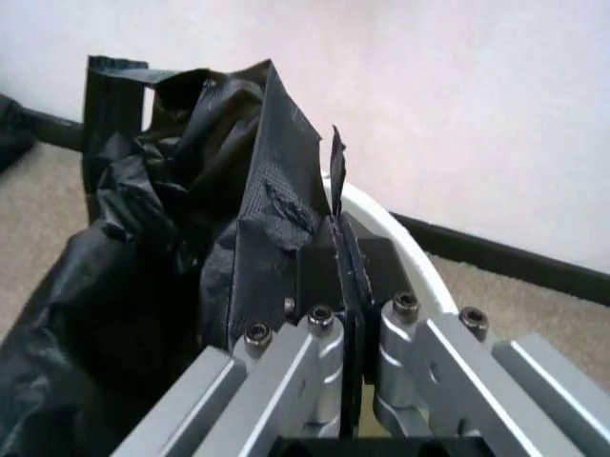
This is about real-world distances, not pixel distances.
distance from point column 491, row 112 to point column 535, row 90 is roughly 48 mm
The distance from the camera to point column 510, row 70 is 366 mm.
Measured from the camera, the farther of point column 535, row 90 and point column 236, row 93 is point column 535, row 90.
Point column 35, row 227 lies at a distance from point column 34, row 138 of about 174 mm.
